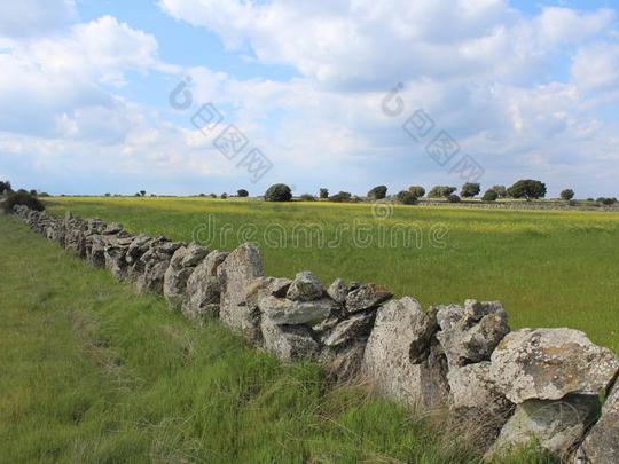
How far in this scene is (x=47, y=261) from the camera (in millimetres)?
18062

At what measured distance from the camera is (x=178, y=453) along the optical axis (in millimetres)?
4650

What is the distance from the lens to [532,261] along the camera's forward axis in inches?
722

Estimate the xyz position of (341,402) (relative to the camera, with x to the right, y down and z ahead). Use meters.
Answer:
(0.35, 1.87, 5.39)

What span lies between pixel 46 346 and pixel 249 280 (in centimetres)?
347

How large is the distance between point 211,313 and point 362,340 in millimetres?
3475

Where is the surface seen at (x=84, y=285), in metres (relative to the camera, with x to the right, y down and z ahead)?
(-5.97, 1.43, 13.28)

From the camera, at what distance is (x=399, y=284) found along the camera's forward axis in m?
14.2

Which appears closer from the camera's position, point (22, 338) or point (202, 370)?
point (202, 370)

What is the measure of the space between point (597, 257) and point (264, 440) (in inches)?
731

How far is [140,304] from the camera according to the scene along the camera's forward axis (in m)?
10.2

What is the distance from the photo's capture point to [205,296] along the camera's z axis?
8839 mm

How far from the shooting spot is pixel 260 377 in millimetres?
6033

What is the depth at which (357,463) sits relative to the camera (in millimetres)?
4252

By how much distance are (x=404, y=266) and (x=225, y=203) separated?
49.3m

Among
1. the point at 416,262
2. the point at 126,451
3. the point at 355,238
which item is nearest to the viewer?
the point at 126,451

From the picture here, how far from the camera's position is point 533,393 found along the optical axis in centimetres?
400

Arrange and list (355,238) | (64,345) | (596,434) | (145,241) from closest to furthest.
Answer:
(596,434)
(64,345)
(145,241)
(355,238)

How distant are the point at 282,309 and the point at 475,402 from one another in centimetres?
277

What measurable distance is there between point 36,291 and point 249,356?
338 inches

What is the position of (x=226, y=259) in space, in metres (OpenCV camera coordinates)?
(-1.47, 0.49, 8.79)

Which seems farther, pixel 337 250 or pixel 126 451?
pixel 337 250

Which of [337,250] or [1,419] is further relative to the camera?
[337,250]
